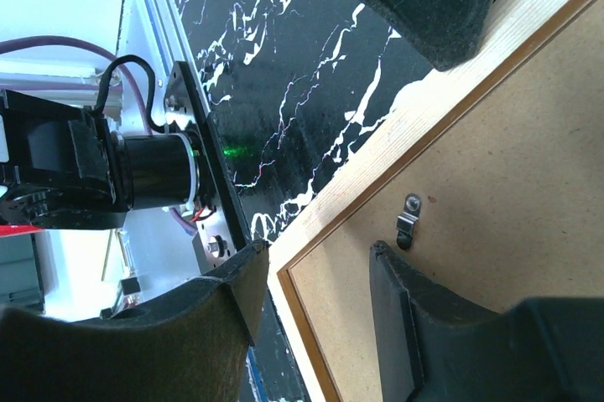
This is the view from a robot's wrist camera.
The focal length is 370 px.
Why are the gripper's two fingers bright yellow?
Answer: They're black, not yellow.
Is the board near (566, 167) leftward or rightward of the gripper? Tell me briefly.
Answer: Easy: right.
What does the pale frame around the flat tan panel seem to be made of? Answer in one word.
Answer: Wood
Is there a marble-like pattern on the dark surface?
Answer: Yes, the dark surface has white marble-like veins.
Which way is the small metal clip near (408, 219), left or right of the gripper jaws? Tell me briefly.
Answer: Pretty sure it's right.
